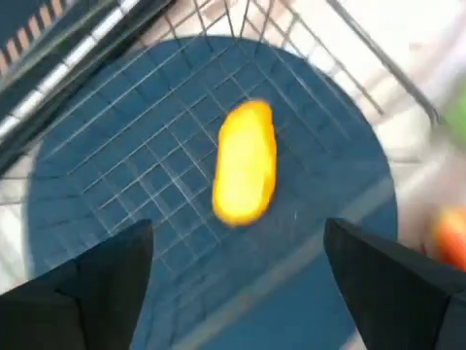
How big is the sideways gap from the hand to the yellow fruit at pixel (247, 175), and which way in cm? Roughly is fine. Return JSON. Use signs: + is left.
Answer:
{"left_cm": -2}
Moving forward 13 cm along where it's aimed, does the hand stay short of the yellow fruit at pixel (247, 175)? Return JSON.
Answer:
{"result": true}
